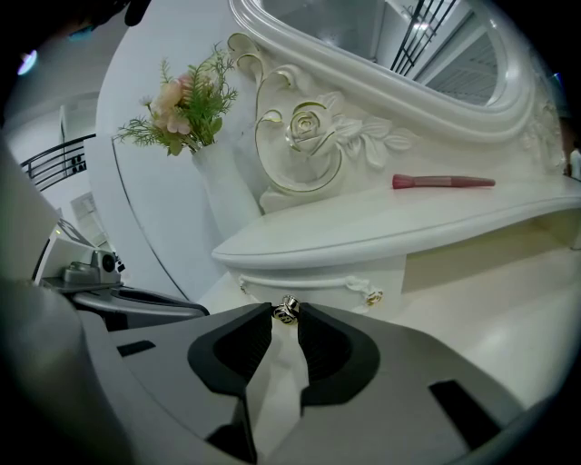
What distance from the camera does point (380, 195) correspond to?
13.1 cm

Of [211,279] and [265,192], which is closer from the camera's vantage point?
[265,192]

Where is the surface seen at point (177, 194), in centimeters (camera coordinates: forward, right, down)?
(37.2, -36.9, -13.5)

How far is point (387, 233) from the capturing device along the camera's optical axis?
0.222ft

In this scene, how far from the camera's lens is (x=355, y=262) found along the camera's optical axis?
7.6 centimetres

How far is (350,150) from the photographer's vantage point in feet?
0.487

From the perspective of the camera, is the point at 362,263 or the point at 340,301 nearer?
the point at 362,263

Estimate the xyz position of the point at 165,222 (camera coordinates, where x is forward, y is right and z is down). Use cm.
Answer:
(48.9, -54.9, -6.0)

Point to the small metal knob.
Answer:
[288,308]

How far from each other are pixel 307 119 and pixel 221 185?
0.162m

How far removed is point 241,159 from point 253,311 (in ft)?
0.861

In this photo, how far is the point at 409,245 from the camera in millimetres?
59

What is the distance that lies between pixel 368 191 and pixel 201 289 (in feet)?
2.866

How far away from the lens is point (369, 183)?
158 mm

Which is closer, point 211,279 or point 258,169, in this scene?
point 258,169

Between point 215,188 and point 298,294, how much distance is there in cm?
20.9

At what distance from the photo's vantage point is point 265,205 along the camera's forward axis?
0.235 metres

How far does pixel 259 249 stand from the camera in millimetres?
108
